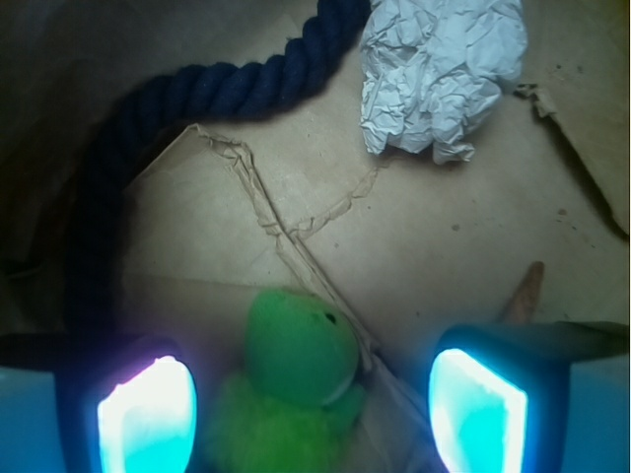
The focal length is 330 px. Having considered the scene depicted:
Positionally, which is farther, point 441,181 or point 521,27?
point 441,181

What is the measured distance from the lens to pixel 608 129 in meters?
0.10

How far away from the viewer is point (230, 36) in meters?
0.12

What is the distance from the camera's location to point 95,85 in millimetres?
104

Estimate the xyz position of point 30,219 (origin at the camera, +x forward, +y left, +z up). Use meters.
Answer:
(0.111, 0.098, 0.008)

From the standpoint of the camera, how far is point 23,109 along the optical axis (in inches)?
3.58

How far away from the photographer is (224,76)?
0.359 ft

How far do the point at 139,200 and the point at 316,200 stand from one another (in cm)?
7.0

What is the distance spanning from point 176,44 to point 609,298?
17.7 centimetres

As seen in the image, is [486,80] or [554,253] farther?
[554,253]

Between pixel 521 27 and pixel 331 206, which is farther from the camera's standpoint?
pixel 331 206

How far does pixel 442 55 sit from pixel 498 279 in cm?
7.7

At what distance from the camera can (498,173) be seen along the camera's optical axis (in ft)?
0.37

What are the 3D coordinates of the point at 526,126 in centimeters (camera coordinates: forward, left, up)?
(11.1, -8.2, 4.1)

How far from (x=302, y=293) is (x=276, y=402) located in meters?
0.04

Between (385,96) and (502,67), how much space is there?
30 mm

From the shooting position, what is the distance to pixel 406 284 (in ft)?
0.38

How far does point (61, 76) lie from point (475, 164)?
0.14 metres

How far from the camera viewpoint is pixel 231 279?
12.6 cm

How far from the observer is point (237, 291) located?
0.411 ft

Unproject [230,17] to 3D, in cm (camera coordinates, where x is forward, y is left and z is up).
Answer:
(11.3, 2.5, 8.1)
